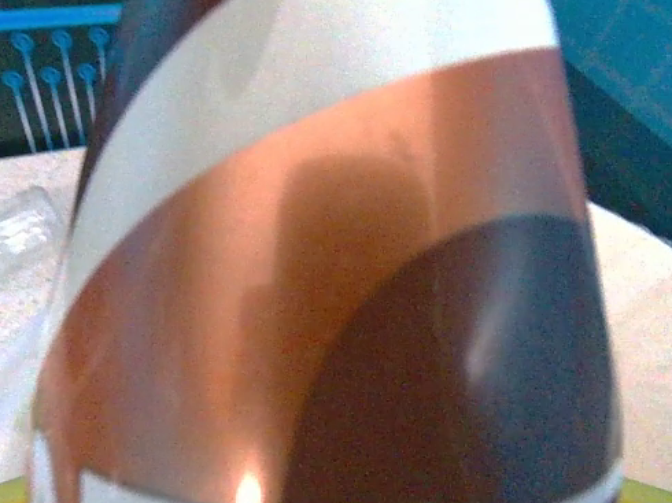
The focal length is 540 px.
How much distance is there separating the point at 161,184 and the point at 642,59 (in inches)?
11.41

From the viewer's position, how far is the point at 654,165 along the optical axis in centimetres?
28.4

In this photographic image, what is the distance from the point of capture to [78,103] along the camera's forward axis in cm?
58.8

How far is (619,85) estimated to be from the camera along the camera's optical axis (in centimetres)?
29.1

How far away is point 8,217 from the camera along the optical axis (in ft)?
1.462

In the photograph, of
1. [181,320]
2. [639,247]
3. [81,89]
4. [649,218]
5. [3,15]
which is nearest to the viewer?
[181,320]

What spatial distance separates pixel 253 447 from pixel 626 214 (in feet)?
0.994

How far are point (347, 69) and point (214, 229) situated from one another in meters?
0.024

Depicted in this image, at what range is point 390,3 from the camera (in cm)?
6.6

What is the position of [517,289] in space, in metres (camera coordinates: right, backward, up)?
(0.021, -0.065, -0.005)

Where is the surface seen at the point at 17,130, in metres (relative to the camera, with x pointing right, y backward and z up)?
(-0.355, -0.576, 0.135)

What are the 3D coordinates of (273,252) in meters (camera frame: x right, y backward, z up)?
(-0.007, -0.058, 0.000)

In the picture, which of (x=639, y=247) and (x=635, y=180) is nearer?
(x=639, y=247)

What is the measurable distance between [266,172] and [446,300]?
0.081ft

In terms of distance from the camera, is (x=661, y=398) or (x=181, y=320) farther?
(x=661, y=398)

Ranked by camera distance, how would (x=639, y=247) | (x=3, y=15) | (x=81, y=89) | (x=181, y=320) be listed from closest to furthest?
(x=181, y=320)
(x=639, y=247)
(x=3, y=15)
(x=81, y=89)

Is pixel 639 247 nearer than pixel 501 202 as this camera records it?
No

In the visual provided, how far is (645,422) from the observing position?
0.775 ft

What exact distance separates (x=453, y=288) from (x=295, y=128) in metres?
0.025

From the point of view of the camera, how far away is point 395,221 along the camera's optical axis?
0.200ft

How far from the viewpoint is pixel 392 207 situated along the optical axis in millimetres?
61

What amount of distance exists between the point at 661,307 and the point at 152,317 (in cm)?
22.7

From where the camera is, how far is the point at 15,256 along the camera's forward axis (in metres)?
0.452
